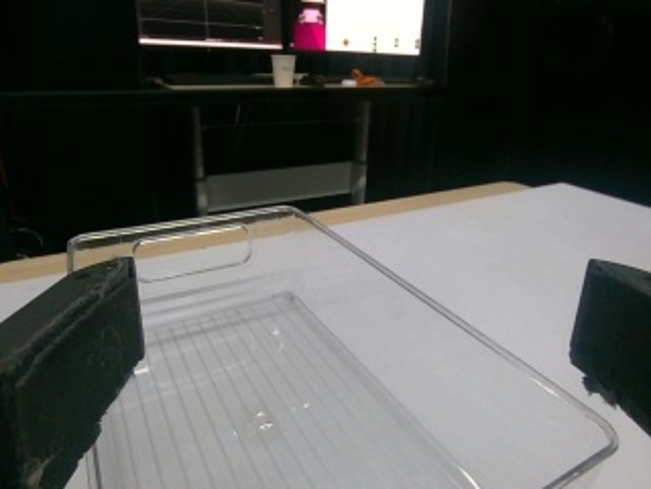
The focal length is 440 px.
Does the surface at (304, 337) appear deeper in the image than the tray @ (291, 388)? yes
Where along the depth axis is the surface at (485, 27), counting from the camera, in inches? 45.6 in
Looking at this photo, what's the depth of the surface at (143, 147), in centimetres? 135.6 cm
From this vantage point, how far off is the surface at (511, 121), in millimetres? 1102 mm
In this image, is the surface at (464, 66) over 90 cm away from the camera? yes
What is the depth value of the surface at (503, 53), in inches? 43.6 in
